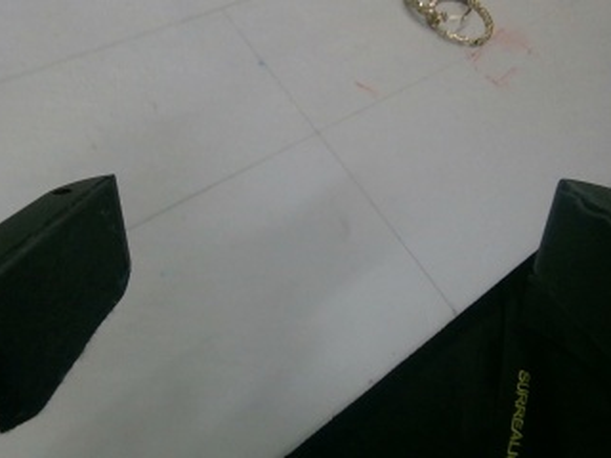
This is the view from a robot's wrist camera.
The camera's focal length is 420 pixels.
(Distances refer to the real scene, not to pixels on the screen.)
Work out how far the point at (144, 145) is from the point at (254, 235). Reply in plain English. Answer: Measured in 3D, the distance from the point at (144, 145) to the point at (254, 235) is 6.5 cm.
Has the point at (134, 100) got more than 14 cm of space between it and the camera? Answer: Yes
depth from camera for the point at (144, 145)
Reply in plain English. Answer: The range from the camera to the point at (144, 145) is 18.4 cm.
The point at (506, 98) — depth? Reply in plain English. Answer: From the lens, the point at (506, 98) is about 23.8 cm away.
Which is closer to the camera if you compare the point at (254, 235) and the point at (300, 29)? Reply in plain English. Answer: Looking at the point at (254, 235) and the point at (300, 29), the camera sits closer to the point at (254, 235).
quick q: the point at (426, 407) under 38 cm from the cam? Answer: Yes
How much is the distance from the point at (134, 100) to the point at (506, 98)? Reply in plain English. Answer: Straight-line distance, the point at (134, 100) to the point at (506, 98): 20.1 cm.
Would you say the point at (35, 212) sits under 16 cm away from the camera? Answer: Yes
